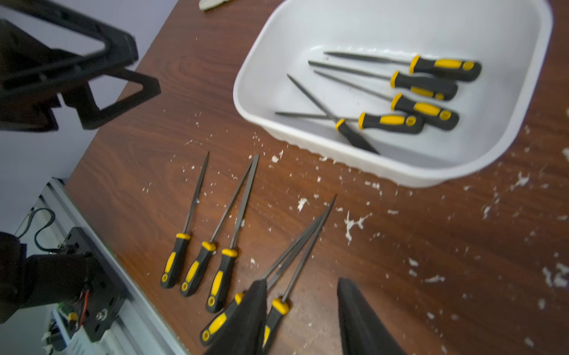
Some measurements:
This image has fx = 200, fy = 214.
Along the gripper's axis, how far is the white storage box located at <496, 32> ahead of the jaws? Close to 13.0 cm.
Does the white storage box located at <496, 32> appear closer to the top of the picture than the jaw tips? Yes.
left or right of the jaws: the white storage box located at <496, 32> Right, no doubt.
